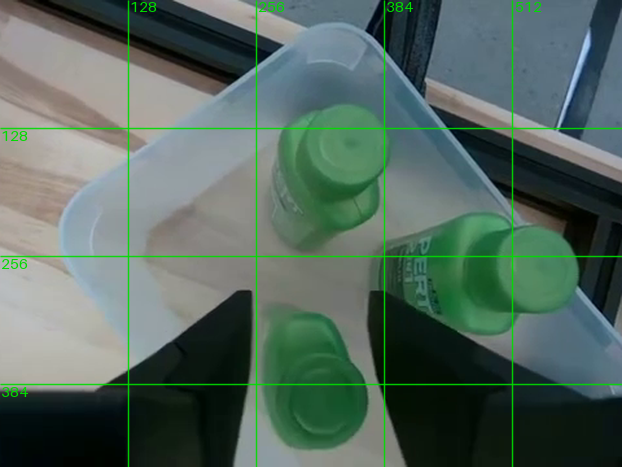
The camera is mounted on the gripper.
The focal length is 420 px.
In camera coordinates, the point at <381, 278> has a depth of 186 millimeters.
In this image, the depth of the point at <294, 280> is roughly 197 millimeters.
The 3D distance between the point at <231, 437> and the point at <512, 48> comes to 1393 millimeters.
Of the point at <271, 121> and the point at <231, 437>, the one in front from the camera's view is the point at <231, 437>.
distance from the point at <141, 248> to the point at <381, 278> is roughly 108 millimeters
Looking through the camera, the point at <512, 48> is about 1223 millimeters away.
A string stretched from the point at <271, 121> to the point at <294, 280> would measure 76 millimeters.
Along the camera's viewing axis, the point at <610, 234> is 208 millimeters out.
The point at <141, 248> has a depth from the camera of 187 millimeters.
